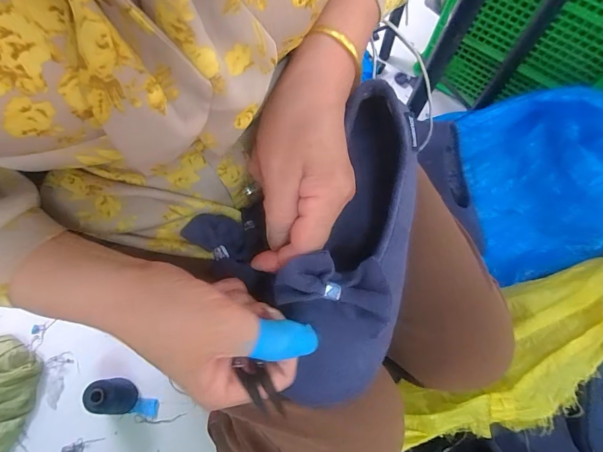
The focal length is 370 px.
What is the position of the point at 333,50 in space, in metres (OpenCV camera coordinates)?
(0.019, -0.111, 0.232)

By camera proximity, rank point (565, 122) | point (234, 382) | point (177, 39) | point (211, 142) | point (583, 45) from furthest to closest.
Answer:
1. point (583, 45)
2. point (565, 122)
3. point (211, 142)
4. point (234, 382)
5. point (177, 39)

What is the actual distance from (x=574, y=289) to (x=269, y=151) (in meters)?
0.520

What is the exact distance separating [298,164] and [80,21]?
12.4 cm

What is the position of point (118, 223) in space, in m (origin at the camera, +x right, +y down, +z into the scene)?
(-0.138, -0.002, 0.264)

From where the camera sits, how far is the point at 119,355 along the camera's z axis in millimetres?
693

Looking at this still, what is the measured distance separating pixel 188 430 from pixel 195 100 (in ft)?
2.162

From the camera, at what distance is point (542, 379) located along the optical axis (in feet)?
1.467

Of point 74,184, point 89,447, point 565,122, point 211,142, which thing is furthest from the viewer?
point 565,122

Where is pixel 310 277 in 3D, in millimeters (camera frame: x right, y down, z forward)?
(5, 33, 235)

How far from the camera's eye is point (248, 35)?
0.580 ft

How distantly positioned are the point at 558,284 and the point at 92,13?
0.625 metres

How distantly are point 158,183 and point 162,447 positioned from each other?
23.21 inches

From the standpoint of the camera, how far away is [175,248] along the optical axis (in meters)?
0.276

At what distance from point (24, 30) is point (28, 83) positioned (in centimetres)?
2.0

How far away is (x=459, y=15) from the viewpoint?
1.633ft

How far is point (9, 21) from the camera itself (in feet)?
0.447

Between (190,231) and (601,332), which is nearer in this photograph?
(190,231)

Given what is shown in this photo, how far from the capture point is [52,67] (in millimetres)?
150

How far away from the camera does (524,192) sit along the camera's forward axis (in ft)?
2.298

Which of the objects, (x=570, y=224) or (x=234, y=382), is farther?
(x=570, y=224)

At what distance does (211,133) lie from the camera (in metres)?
0.208

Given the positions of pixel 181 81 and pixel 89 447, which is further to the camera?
pixel 89 447
